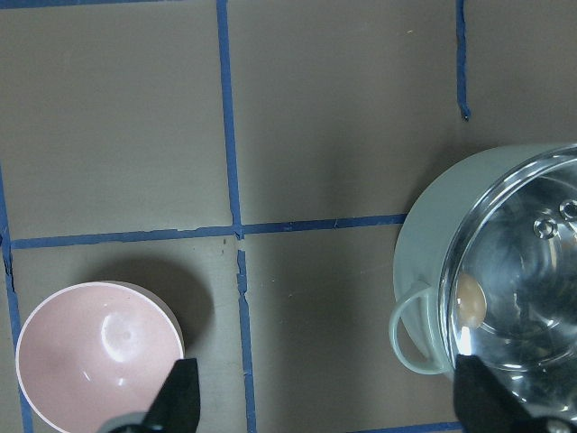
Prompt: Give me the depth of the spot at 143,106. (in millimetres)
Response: It's about 425 millimetres away.

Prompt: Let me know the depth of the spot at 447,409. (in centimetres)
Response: Maybe 46.8 centimetres.

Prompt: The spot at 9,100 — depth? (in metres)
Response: Maybe 0.418 metres.

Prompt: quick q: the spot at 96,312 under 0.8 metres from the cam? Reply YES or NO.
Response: YES

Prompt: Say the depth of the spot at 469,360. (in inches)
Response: Roughly 5.4 inches from the viewpoint.

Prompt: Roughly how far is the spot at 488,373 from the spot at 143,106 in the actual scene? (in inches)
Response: It comes to 15.6 inches.

